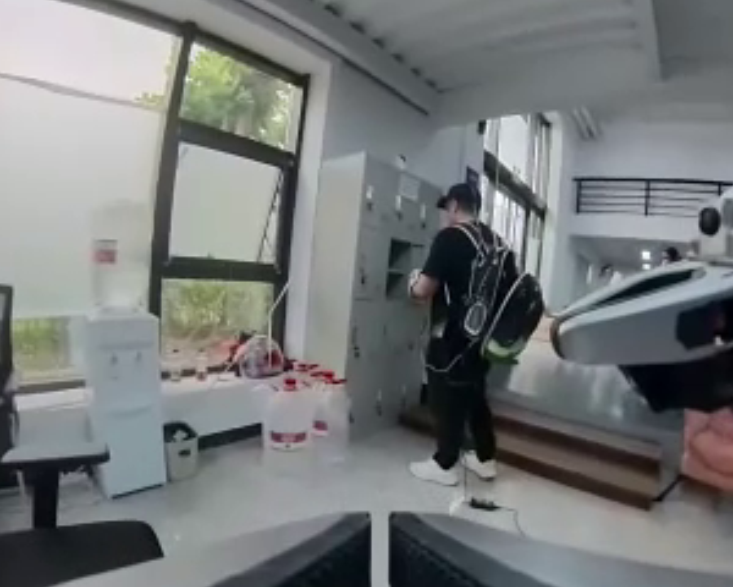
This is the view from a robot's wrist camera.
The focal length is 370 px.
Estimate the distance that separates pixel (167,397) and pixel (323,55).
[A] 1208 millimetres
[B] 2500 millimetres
[B]
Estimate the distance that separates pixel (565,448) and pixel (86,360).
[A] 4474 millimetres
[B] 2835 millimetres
[B]
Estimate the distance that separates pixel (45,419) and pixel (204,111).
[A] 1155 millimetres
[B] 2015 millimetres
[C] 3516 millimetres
[B]
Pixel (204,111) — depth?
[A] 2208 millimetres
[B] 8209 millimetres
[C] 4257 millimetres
[A]
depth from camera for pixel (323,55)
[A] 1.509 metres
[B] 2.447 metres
[B]
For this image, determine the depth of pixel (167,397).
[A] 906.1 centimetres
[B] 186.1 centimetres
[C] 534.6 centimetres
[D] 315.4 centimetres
[B]
